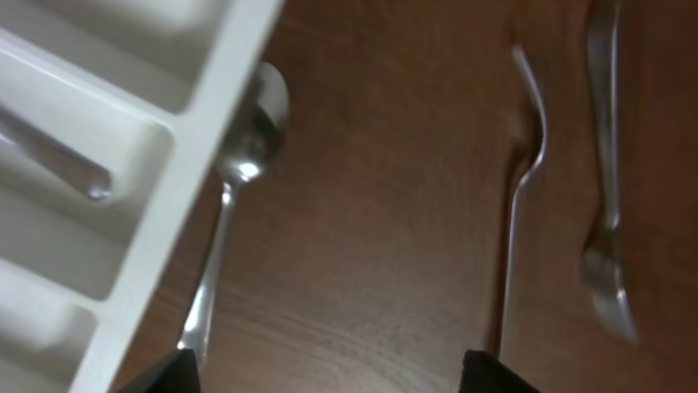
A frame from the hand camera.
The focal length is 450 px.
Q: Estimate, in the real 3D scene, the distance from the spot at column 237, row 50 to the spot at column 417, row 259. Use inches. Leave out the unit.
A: 6.1
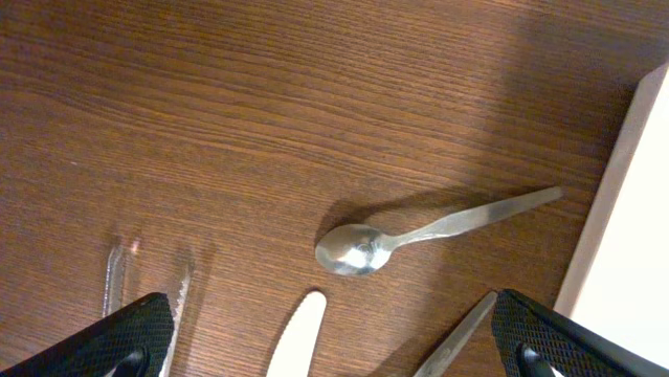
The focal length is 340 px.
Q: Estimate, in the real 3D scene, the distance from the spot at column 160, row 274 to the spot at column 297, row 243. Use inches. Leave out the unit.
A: 3.2
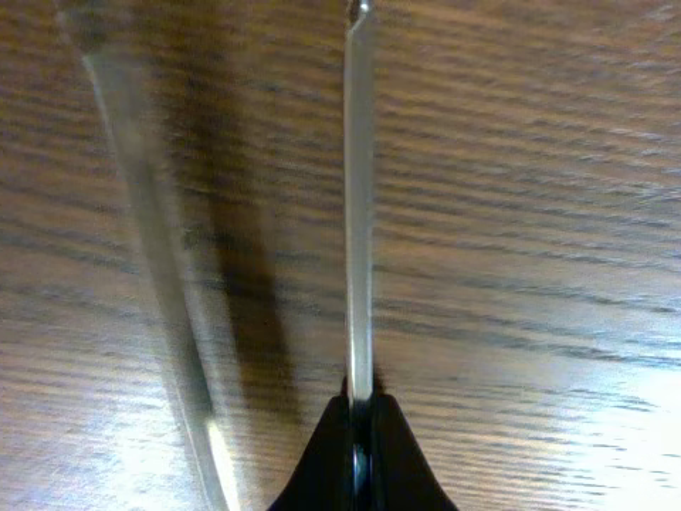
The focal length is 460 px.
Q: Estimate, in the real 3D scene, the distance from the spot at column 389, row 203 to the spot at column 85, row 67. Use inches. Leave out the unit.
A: 2.4
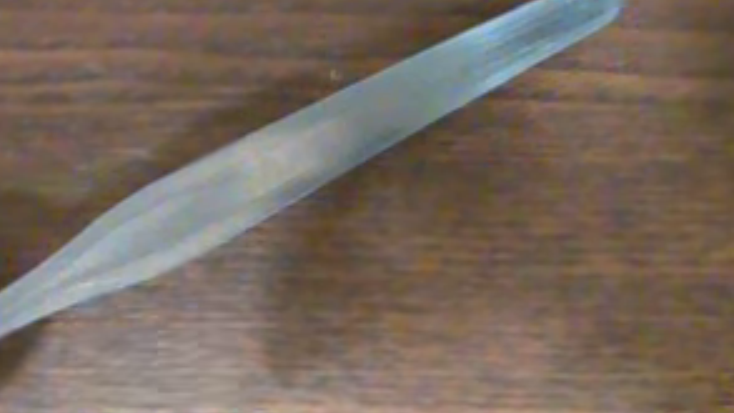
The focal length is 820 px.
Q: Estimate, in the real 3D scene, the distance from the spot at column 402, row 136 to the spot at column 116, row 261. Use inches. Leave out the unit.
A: 1.7
